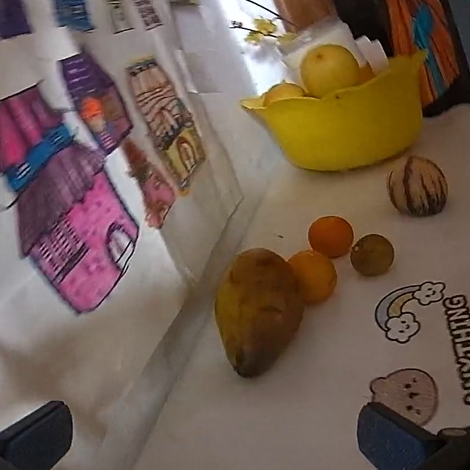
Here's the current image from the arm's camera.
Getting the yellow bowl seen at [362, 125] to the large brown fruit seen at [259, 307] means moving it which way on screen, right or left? left
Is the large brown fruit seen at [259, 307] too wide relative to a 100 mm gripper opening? nope
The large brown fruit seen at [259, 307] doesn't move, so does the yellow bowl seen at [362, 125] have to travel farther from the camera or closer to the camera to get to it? closer
